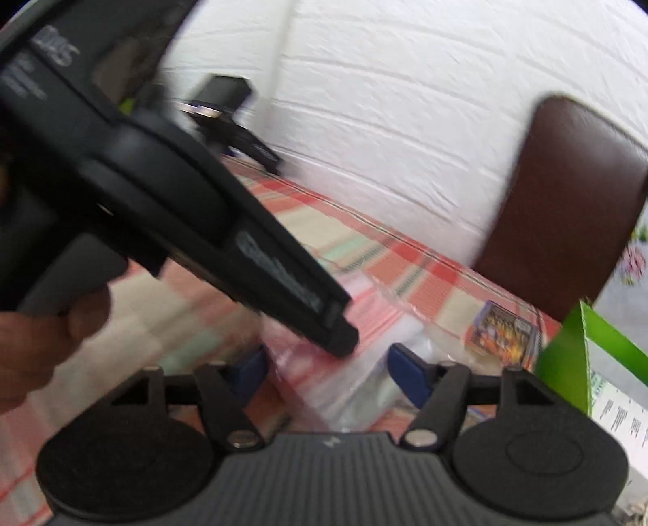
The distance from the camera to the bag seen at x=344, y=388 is 116 millimetres.
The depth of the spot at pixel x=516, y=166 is 280 millimetres.
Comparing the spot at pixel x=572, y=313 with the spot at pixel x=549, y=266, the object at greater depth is the spot at pixel x=549, y=266.
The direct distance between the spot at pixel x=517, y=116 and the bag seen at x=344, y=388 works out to 341 millimetres.
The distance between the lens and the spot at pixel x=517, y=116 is 259 millimetres.
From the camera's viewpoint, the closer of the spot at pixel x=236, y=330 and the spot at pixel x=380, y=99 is the spot at pixel x=236, y=330.
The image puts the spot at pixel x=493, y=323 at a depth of 224 millimetres.
